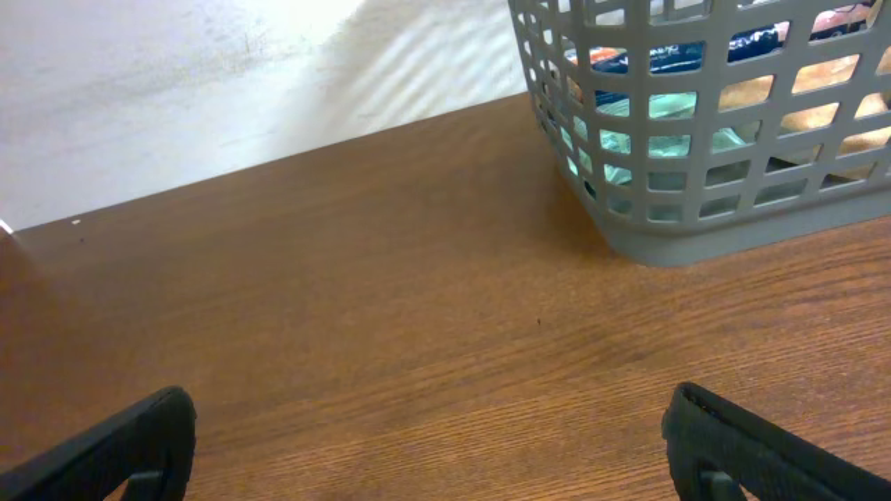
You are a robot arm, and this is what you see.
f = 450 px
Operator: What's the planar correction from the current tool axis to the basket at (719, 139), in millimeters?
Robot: The gripper should go 143 mm to the right and 21 mm up.
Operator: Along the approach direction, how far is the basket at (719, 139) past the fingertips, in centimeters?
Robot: The basket at (719, 139): 16.8 cm.
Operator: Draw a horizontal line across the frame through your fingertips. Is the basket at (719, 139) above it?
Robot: Yes.
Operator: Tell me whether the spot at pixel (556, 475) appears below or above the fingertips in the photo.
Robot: The spot at pixel (556, 475) appears below the fingertips in the photo.
